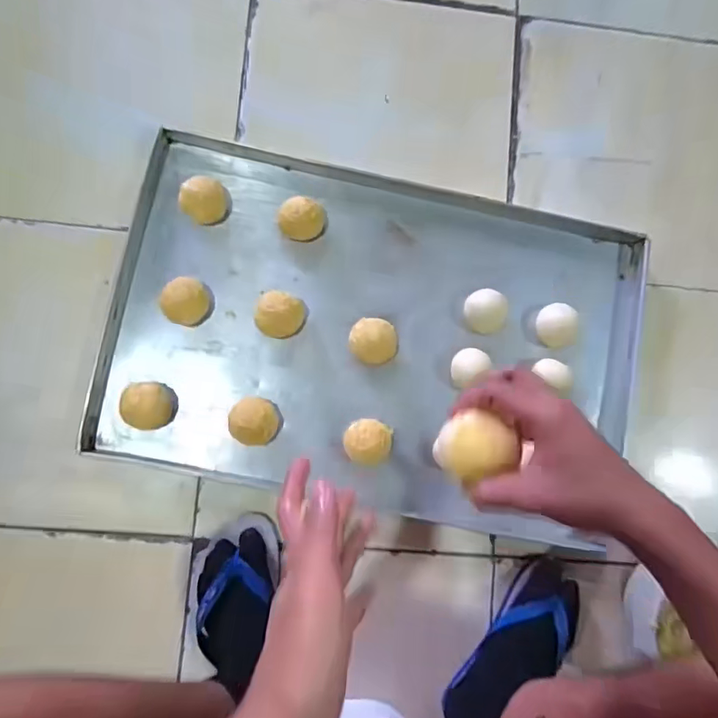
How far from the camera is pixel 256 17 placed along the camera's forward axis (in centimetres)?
74.6

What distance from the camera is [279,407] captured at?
66.9 cm

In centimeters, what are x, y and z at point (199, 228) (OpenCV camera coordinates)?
(-21.9, -17.9, 66.9)

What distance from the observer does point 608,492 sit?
0.306 m

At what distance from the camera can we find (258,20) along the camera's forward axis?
74.8 cm

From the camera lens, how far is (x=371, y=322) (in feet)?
2.129

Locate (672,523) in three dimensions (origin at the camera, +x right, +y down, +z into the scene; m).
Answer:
(0.197, 0.103, 0.306)

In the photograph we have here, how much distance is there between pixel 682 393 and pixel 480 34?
64.5 cm

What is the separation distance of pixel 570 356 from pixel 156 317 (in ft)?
1.973

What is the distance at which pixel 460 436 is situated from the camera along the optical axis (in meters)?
0.352

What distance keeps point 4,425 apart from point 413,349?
0.543m

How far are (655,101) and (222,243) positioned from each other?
2.252 ft

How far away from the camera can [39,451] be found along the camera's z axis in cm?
63.0

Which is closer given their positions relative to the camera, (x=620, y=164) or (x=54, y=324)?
(x=54, y=324)

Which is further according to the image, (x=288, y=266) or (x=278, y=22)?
(x=278, y=22)

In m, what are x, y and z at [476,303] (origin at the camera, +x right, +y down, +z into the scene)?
(0.164, -0.077, 0.681)

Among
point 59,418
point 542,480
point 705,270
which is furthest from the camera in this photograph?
point 705,270

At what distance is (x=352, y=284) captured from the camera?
671 mm

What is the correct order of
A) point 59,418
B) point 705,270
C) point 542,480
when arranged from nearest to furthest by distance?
point 542,480
point 59,418
point 705,270

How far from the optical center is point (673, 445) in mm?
752

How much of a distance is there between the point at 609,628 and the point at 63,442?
2.493 feet

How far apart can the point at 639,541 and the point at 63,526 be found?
66.3 cm
